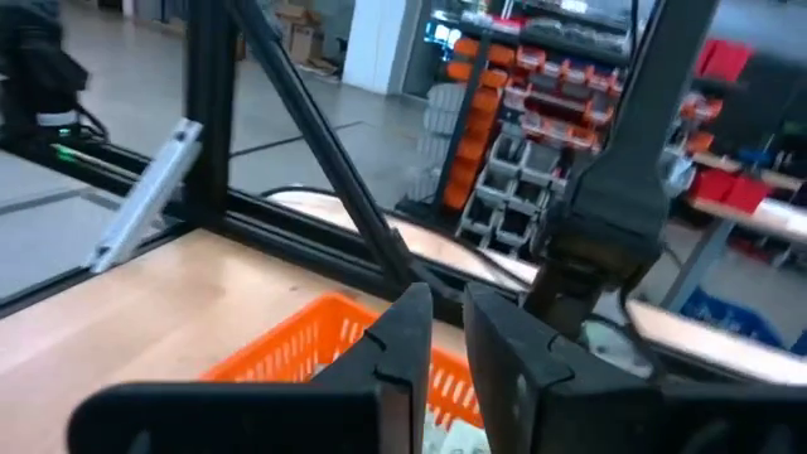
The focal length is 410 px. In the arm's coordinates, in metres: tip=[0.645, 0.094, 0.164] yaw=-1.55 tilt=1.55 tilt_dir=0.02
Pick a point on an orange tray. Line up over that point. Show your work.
Orange tray: at (304, 344)
Spot straight below the gripper: below the picture
Error right in the picture ≈ -0.048 m
Error up in the picture ≈ 0.113 m
Picture right, in the arm's axes = (cos(yaw), sin(yaw)) = (cos(-1.55), sin(-1.55)) = (0.021, -1.000)
Picture up, in the arm's axes = (-sin(yaw), cos(yaw)) = (1.000, 0.021)
Move = error right × picture right + error up × picture up = -0.048 × (0.021, -1.000) + 0.113 × (1.000, 0.021) = (0.112, 0.050) m
Target = tip + move = (0.645, 0.094) + (0.112, 0.050) = (0.757, 0.144) m
Length of the move = √(0.112² + 0.050²) = 0.123 m
Lined up before moving (within 0.02 m)? 0.123 ≥ 0.02, so no
